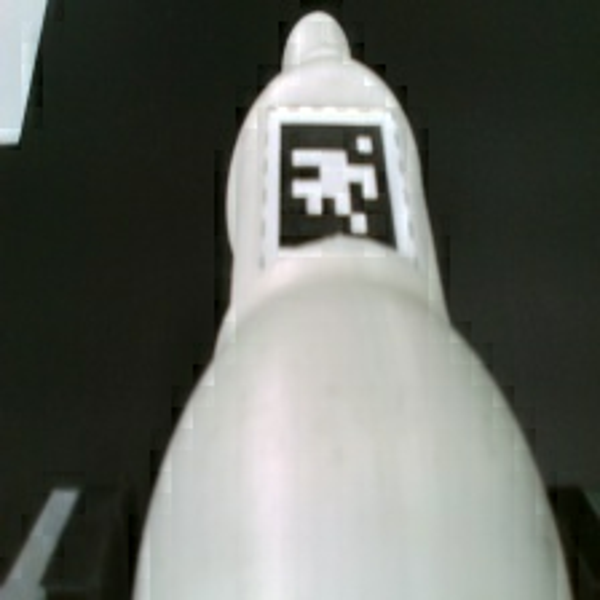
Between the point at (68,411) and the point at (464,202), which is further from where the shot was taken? the point at (464,202)
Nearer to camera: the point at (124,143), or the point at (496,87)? the point at (124,143)
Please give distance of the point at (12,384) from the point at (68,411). 1.5 cm
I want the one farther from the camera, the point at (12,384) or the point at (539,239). the point at (539,239)
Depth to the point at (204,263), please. 11.9 cm
